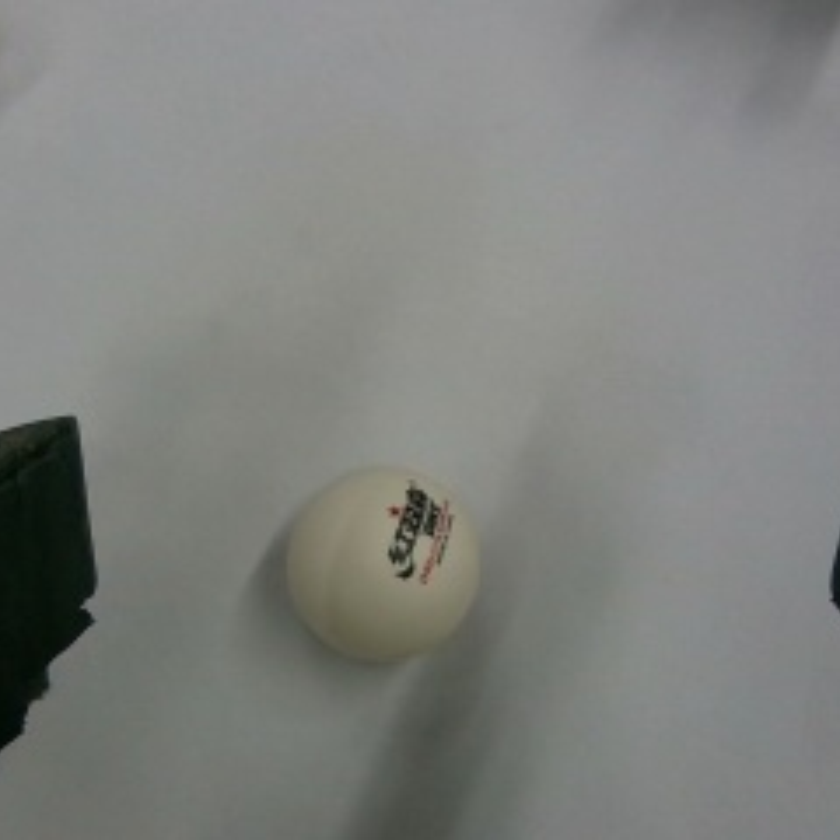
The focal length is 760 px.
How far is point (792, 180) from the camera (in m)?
0.228
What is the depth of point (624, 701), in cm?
17.1
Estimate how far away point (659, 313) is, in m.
0.210
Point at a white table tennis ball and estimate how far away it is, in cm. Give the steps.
Location: (383, 547)
Opposite edges: (288, 565), (477, 565)
Apparent size = 477 − 288 = 189 px
Real size ≈ 3.8 cm
Depth = focal length × real size ÷ apparent size = 760 × 3.8 ÷ 189 = 15.3 cm
